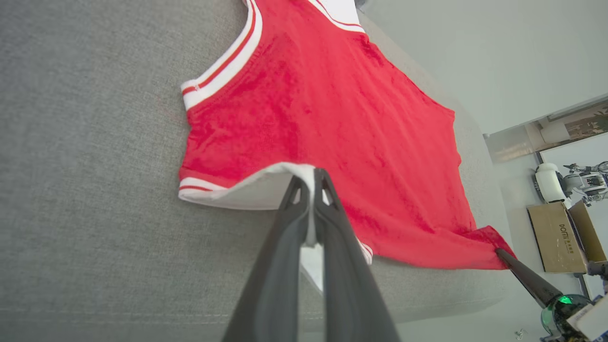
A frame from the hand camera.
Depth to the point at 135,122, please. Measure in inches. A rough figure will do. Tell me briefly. From the viewpoint of this photo, the point at 135,122 is 6 in away.
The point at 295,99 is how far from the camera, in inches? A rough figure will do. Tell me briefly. Relative to the camera, the point at 295,99 sits at a depth of 9 in.
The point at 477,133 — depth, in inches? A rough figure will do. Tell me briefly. The depth of the point at 477,133 is 23 in.
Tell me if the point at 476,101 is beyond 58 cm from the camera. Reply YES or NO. YES
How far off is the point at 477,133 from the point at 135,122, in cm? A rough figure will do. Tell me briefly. The point at 135,122 and the point at 477,133 are 72 cm apart.
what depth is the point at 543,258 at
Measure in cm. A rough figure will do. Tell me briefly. The distance between the lens and the point at 543,258 is 181 cm.
